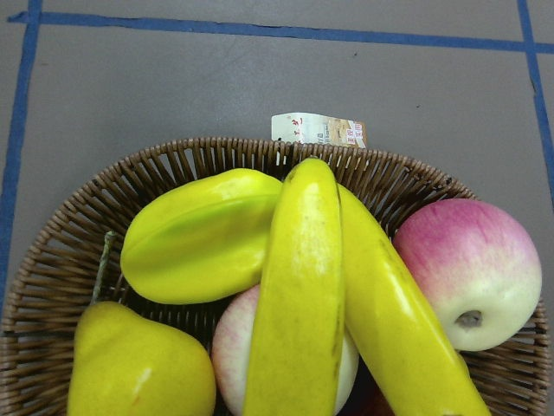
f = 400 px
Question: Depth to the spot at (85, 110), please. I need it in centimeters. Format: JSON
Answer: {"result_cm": 28.1}

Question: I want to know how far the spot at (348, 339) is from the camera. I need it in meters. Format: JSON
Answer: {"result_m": 0.192}

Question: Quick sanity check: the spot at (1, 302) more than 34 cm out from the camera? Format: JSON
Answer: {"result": false}

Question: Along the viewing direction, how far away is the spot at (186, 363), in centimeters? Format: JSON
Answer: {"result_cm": 18.8}

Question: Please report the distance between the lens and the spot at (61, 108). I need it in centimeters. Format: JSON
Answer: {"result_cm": 27.9}

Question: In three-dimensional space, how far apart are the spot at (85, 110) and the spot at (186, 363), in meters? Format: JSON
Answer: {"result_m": 0.193}

